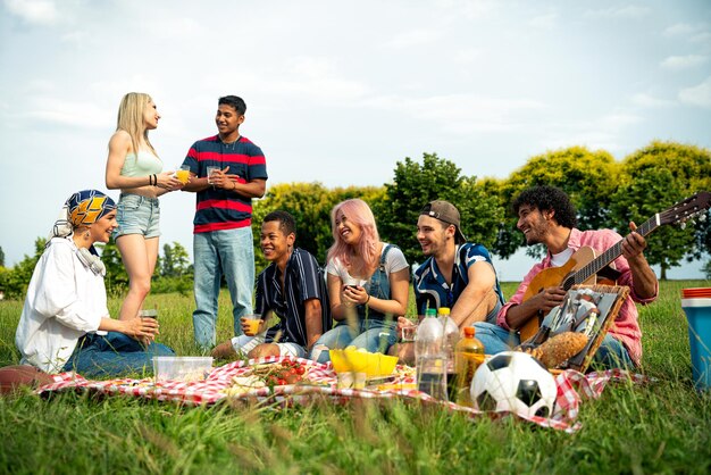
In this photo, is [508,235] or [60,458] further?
[508,235]

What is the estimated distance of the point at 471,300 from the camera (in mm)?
5273

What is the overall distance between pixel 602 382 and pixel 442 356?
1045 mm

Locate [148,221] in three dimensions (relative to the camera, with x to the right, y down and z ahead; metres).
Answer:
(-1.99, -0.16, 6.48)

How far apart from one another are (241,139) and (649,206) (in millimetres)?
28330

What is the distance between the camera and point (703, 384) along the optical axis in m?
4.03

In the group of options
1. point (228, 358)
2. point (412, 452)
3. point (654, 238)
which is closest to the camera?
point (412, 452)

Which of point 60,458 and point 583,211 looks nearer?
point 60,458

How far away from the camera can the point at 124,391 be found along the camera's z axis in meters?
3.94

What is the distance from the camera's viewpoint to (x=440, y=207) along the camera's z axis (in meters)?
5.58

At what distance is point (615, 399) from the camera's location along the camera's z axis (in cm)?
363

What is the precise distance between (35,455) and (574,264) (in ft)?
12.3

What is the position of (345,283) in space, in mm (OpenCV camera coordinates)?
(-85, 403, 5914)

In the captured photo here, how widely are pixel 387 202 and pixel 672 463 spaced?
26.6 metres

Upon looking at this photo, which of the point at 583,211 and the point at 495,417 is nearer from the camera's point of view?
the point at 495,417

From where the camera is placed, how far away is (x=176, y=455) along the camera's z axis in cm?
271

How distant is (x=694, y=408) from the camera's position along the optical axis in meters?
3.59

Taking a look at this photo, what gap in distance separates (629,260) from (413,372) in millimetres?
1634

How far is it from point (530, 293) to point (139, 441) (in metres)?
3.25

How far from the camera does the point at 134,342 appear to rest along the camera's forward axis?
213 inches

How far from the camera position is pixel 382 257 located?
588 centimetres

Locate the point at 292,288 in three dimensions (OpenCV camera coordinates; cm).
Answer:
(-55, 44, 593)

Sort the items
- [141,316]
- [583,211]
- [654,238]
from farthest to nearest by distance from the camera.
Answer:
1. [583,211]
2. [654,238]
3. [141,316]
